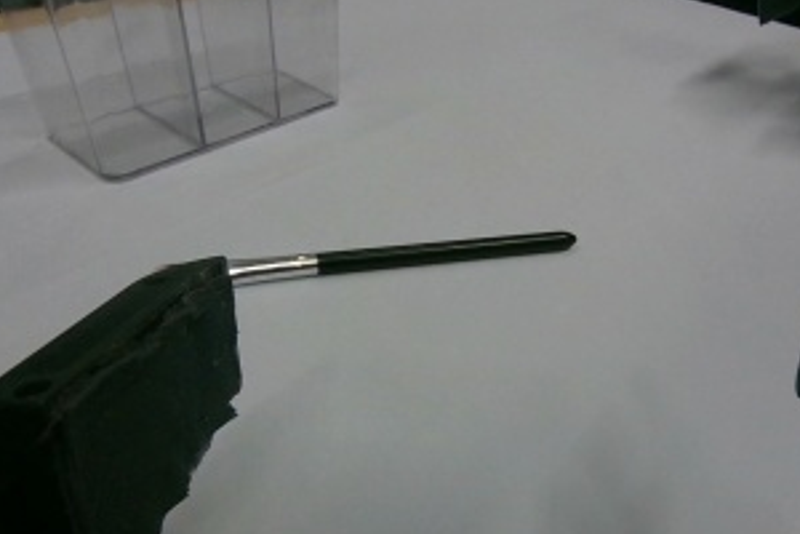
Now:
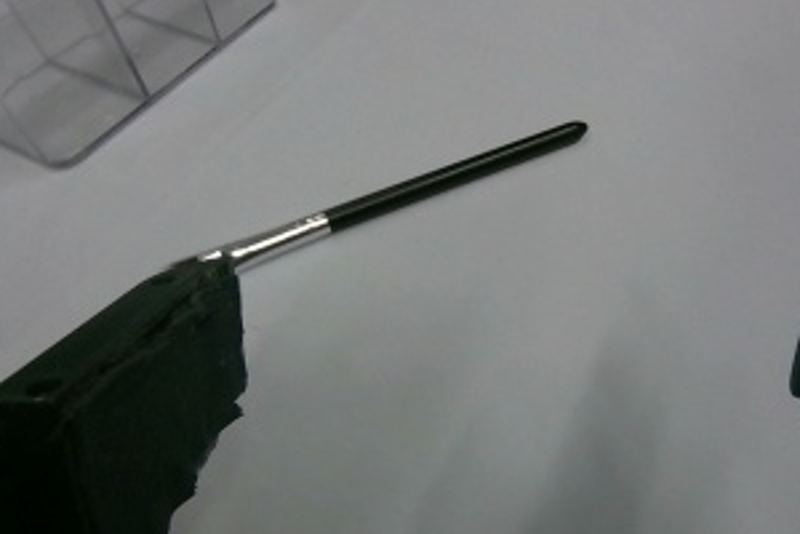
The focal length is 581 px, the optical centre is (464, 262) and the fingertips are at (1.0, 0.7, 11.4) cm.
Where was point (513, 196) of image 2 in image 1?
[493, 279]
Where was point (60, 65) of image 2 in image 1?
[144, 111]
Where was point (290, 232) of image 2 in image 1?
[282, 263]
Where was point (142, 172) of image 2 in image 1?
[176, 198]
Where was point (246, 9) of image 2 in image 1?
[309, 101]
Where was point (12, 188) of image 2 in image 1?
[63, 188]
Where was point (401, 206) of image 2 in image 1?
[388, 267]
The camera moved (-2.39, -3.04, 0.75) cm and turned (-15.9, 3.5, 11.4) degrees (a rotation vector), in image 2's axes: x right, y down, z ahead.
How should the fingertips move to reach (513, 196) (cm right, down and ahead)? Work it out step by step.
In image 1: (493, 279)
Lens distortion: small
With the camera's turn undone = (493, 279) rotated by (15.9, -3.5, -11.4) degrees = (444, 113)
Disparity in y = 113 − 196 = -83 px
Pixels from centre = 113 − 262 = -149 px
Depth = (focal length × move down − pixels from centre × move ahead) / disparity = (581 × (-3.04) − (-149) × 0.75) / (-83) = (-1766.24 − (-111.75)) / (-83) = -1654.49 / (-83) = 19.9 cm
Right of the camera = (x − centre x) × depth / focal length = (513 − 464) × 19.9 / 581 = 1.7 cm
Down from the camera = (y − centre y) × depth / focal length = (196 − 262) × 19.9 / 581 = -2.3 cm
From the fingertips = (right, down, depth) − fingertips = (1.7, -2.3, 19.9) − (1.0, 0.7, 11.4) = (0.7, -3.0, 8.5) cm
Between the fingers? no
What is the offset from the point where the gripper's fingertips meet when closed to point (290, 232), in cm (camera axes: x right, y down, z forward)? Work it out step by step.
In image 1: (282, 263)
Lens distortion: small
With the camera's turn undone = (282, 263) rotated by (15.9, -3.5, -11.4) degrees = (223, 139)
Disparity in y = 139 − 232 = -93 px
Pixels from centre = 139 − 262 = -123 px
Depth = (focal length × move down − pixels from centre × move ahead) / disparity = (581 × (-3.04) − (-123) × 0.75) / (-93) = (-1766.24 − (-92.25)) / (-93) = -1673.99 / (-93) = 18.0 cm
Right of the camera = (x − centre x) × depth / focal length = (290 − 464) × 18.0 / 581 = -5.4 cm
Down from the camera = (y − centre y) × depth / focal length = (232 − 262) × 18.0 / 581 = -0.9 cm
From the fingertips = (right, down, depth) − fingertips = (-5.4, -0.9, 18.0) − (1.0, 0.7, 11.4) = (-6.4, -1.6, 6.6) cm
Between the fingers? no
